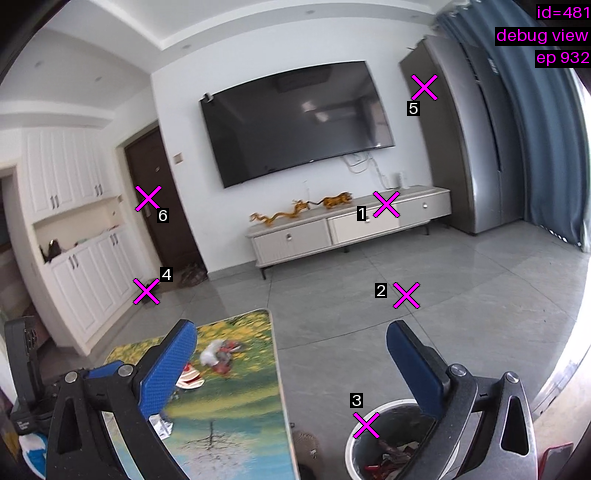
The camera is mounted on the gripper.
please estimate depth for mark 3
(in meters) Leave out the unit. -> 0.39
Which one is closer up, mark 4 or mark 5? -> mark 5
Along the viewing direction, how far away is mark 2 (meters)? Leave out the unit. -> 1.16
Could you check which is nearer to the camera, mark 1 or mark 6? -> mark 1
